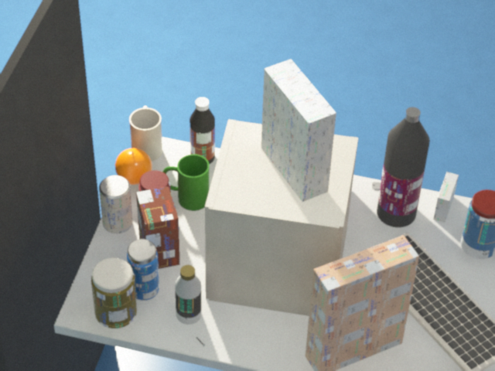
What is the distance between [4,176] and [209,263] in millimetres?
440

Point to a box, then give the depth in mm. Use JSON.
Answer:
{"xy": [360, 304], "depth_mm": 2342}

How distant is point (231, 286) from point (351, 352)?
280 millimetres

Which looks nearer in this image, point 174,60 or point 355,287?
point 355,287

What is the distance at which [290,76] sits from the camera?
2.310 m

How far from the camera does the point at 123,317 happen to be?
98.65 inches

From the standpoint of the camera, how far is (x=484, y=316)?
2553mm

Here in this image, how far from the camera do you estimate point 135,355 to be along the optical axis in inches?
137.61

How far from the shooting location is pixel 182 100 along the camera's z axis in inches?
164.99

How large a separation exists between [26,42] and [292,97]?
546mm

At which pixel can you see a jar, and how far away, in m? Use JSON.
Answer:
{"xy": [114, 293], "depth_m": 2.447}

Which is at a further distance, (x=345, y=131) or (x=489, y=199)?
(x=345, y=131)

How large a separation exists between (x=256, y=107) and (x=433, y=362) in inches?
71.82

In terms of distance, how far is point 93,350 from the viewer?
11.169ft

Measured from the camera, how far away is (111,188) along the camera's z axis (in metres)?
2.627

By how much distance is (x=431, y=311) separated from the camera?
2.559 m

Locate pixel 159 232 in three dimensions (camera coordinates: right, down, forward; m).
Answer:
(-0.180, 0.096, 2.552)

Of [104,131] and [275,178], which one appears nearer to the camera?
[275,178]

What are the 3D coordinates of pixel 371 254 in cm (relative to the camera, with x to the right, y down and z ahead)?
(23.0, 12.9, 231.5)
